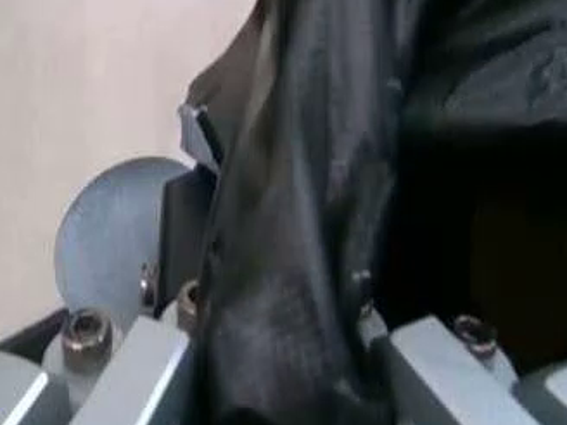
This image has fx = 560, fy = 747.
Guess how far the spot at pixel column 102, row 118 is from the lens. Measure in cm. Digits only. 49.8
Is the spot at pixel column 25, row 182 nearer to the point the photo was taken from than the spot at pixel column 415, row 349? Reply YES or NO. NO
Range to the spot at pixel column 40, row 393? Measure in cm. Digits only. 7.6
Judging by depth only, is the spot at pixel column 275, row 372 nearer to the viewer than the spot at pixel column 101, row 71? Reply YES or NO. YES
